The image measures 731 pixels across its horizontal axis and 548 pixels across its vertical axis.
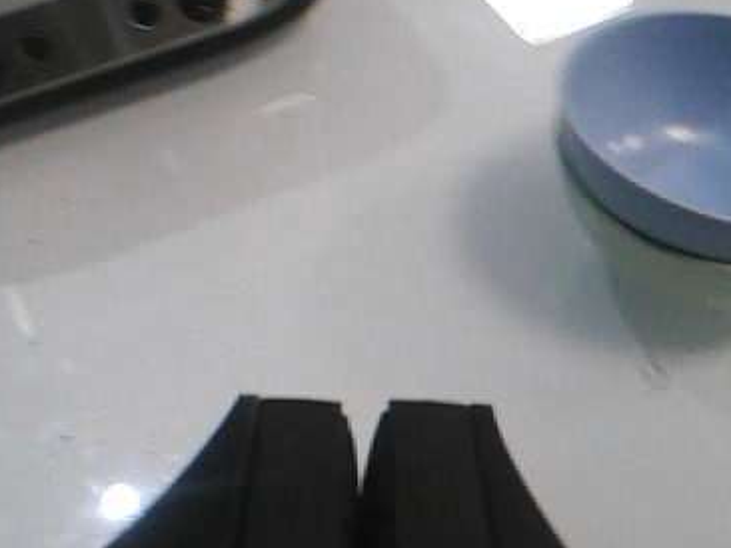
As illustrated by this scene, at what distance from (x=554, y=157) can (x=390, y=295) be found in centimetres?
11.3

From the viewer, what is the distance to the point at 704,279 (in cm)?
34.9

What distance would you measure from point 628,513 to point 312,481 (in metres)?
0.28

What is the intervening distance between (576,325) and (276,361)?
12.4 centimetres

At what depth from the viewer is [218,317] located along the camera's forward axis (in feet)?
1.37

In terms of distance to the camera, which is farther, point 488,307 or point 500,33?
point 500,33

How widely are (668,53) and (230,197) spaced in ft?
0.68

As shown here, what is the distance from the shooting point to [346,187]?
463 millimetres

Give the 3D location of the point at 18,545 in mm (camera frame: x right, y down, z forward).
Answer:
(-125, 98, 359)

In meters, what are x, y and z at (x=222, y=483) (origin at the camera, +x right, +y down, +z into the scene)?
(-0.014, 0.020, 0.094)

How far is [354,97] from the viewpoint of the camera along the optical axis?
505 mm

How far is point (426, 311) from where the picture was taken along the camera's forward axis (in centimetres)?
41.2

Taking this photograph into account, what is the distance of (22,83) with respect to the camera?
0.47 m

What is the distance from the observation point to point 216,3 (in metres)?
0.49

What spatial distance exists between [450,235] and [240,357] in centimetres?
10.9

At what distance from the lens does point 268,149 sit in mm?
484

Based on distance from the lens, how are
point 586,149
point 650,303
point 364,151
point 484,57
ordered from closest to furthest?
point 586,149, point 650,303, point 364,151, point 484,57

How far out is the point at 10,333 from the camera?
1.385 ft

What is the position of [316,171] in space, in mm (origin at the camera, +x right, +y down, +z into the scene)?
(-24, -50, 471)

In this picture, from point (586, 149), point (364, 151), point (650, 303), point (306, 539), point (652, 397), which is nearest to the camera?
point (306, 539)

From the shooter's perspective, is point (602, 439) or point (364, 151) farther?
point (364, 151)

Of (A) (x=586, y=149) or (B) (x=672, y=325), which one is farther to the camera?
(B) (x=672, y=325)

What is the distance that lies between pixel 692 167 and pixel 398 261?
13.4 centimetres
